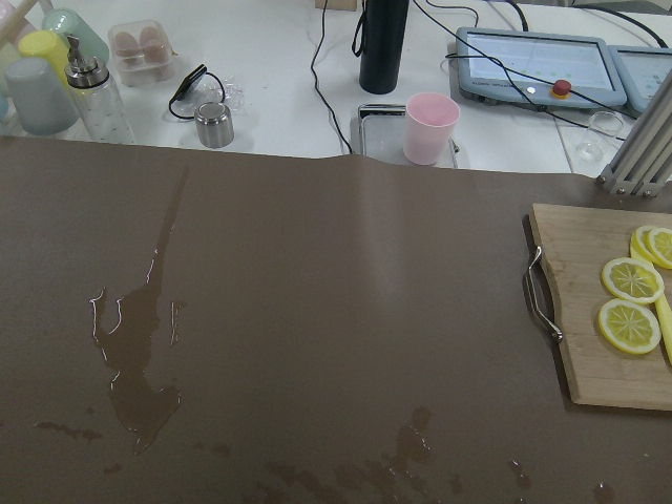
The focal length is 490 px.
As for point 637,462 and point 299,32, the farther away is point 299,32.
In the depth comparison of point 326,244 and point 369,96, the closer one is point 326,244.
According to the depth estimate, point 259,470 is 41 cm from the camera.
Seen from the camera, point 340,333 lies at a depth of 49 cm.
